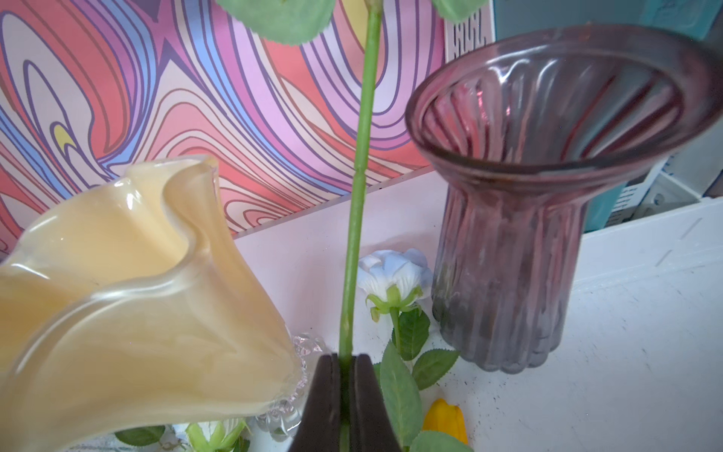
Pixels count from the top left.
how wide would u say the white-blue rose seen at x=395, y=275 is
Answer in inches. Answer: 2.8
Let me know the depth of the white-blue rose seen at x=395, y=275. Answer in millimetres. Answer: 254
